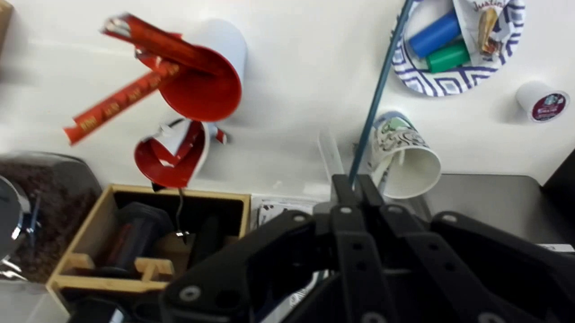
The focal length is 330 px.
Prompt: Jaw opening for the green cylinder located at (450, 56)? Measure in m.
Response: Approximately 0.028 m.

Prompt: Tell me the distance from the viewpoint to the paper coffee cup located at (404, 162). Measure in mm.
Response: 460 mm or so.

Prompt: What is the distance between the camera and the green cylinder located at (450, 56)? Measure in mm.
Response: Around 413 mm.

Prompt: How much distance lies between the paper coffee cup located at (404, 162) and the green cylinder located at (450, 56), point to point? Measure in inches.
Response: 5.8 in or so.

